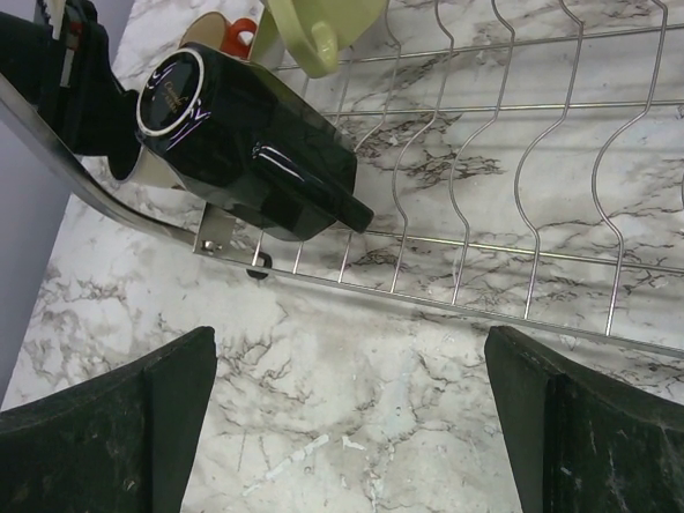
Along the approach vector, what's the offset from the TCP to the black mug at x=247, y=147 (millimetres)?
About 112mm along the axis.
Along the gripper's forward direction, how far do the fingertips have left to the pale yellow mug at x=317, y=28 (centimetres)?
Roughly 22.8cm.
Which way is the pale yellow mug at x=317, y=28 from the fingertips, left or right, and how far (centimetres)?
About 2.5cm left.
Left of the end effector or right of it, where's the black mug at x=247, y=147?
I'd say left.
